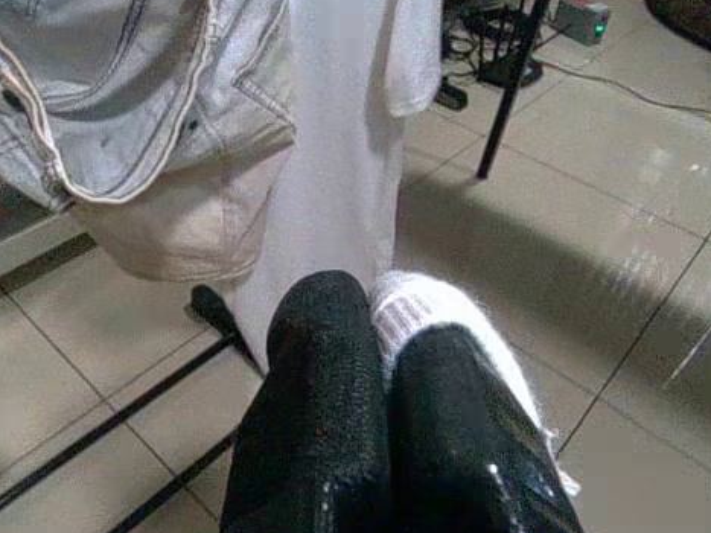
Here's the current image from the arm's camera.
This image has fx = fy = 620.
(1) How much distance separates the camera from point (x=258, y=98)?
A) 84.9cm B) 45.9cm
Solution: B
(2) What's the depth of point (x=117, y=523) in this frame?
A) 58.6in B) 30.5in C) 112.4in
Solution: B
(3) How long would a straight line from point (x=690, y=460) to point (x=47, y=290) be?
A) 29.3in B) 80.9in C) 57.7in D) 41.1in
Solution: D
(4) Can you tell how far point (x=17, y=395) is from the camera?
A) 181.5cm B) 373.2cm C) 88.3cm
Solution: C
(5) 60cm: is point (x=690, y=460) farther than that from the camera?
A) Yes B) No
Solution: A
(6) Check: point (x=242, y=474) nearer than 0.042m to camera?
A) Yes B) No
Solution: B
